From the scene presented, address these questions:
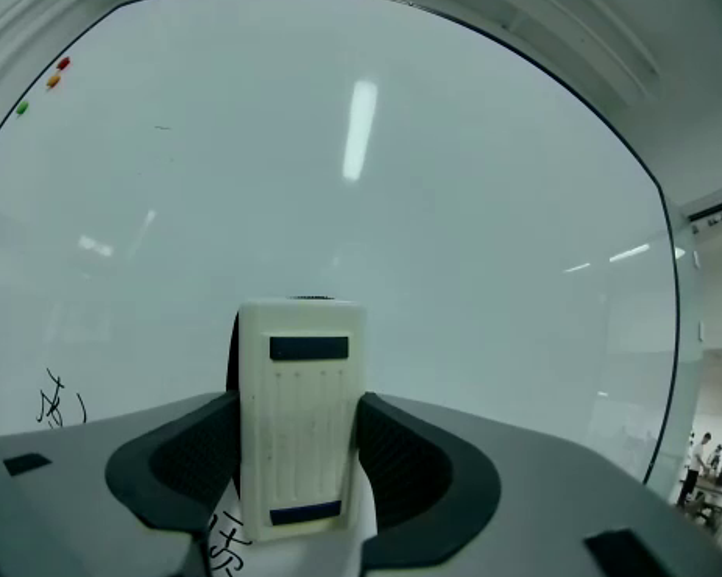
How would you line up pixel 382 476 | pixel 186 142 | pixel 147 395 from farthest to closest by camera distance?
pixel 186 142 > pixel 147 395 > pixel 382 476

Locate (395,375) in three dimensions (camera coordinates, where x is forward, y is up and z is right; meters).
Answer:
(0.130, -0.048, 0.020)

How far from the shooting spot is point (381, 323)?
0.435 ft

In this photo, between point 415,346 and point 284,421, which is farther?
point 415,346

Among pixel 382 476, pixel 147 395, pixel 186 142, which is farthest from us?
pixel 186 142

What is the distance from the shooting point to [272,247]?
12.7 cm

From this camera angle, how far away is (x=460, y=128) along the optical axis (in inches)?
6.75

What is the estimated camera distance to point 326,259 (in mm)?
132

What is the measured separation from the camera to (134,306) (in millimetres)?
103

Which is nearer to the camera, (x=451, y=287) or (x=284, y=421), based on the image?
(x=284, y=421)

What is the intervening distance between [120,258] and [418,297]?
7.55 inches

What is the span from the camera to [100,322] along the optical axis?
0.10 meters

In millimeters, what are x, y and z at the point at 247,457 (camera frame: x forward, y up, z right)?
(78, -71, -43)

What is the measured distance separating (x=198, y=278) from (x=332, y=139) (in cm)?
12.7

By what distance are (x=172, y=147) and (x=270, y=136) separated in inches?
3.02

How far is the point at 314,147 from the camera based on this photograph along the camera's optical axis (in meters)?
0.14

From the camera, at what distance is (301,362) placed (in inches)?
3.47

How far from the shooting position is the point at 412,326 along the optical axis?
0.14 metres

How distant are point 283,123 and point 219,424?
0.18 meters

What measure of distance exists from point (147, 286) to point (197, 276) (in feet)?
0.12

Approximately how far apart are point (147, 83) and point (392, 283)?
0.29m

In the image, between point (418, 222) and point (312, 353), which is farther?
point (418, 222)

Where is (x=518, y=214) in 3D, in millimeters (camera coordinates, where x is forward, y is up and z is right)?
(167, 54, 122)
